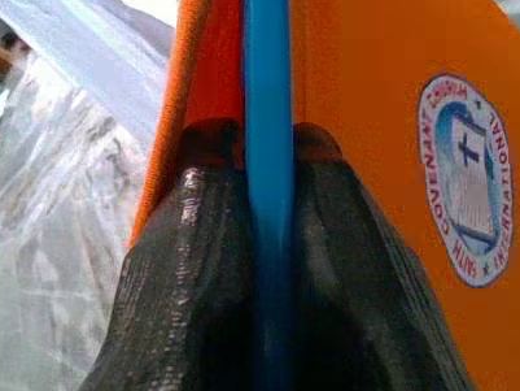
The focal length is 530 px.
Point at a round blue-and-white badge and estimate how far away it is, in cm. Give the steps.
Position in the image: (467, 179)
Edge pixels: (456, 76), (478, 288)
Size in pixels = √((478 − 456)² + (288 − 76)²) = 213 px
Real size ≈ 6.7 cm
Depth = focal length × real size / size in pixels = 530 × 6.7 / 213 = 16.7 cm
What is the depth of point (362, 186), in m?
0.072
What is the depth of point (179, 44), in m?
0.084
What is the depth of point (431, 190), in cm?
15.7
